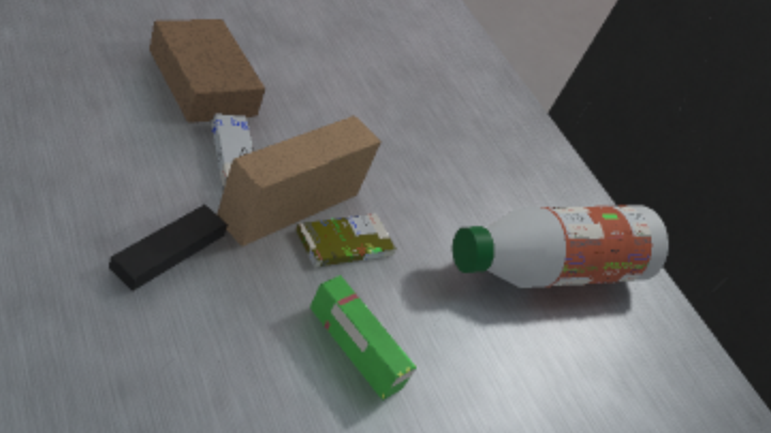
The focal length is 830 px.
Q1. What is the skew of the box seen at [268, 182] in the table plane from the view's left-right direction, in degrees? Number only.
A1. 45

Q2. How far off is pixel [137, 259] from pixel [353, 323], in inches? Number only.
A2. 5.0

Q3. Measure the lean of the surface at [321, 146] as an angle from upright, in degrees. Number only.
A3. 90

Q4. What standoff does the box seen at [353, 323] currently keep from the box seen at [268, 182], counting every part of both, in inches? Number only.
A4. 2.3

